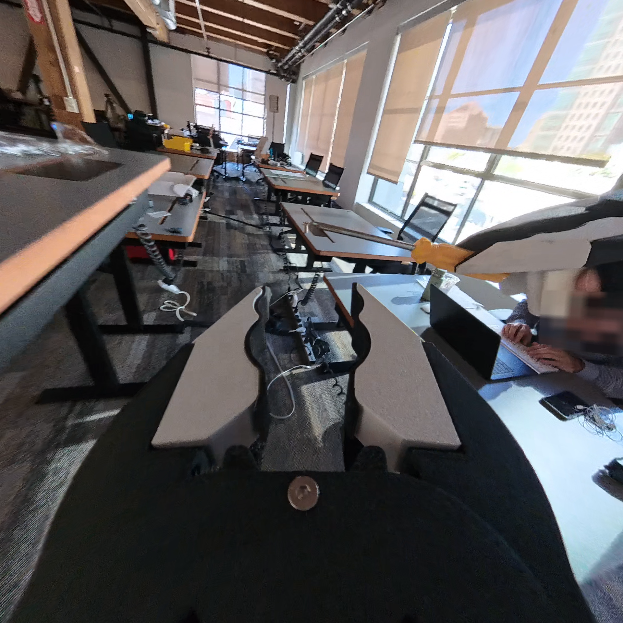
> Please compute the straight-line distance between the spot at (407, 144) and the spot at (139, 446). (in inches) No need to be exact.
191 inches
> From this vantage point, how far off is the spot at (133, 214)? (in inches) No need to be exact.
27 inches
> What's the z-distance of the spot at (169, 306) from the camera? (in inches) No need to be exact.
77 inches
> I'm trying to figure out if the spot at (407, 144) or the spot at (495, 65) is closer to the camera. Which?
the spot at (495, 65)
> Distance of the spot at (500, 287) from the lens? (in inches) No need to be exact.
8 inches
